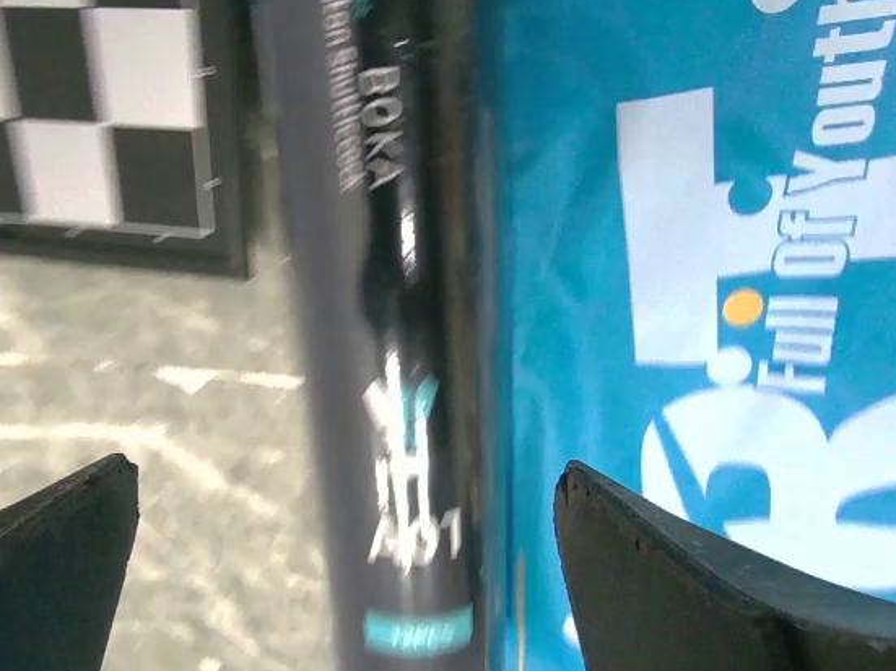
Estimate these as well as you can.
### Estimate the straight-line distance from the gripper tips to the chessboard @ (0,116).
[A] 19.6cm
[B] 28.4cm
A

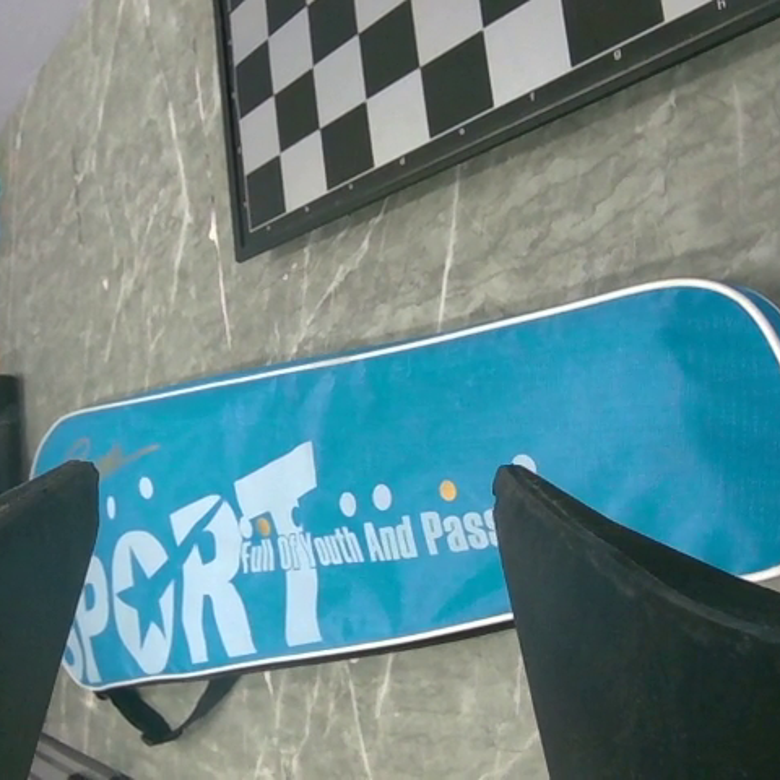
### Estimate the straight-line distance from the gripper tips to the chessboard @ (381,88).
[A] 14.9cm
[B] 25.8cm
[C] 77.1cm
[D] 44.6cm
B

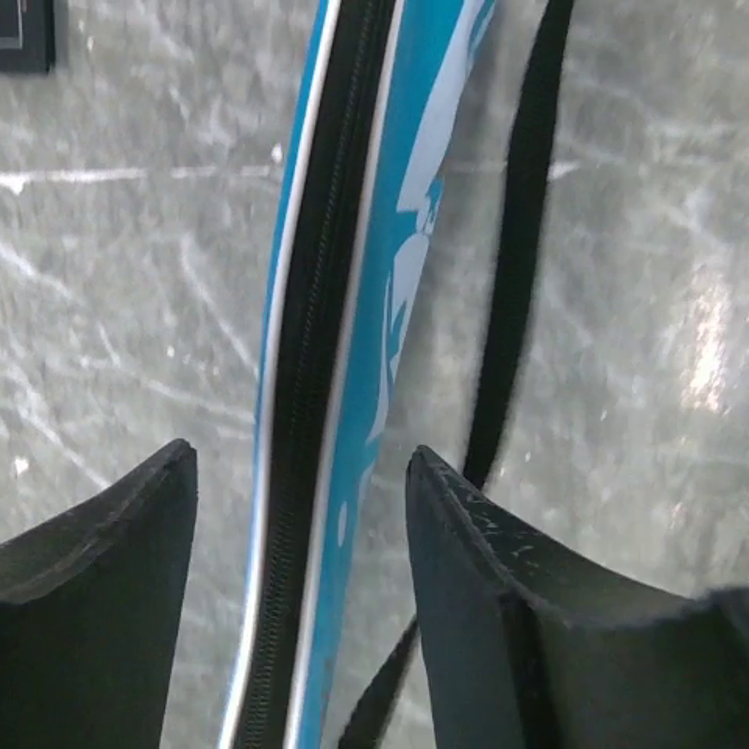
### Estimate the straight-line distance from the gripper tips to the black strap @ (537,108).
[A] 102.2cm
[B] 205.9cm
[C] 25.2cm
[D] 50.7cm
C

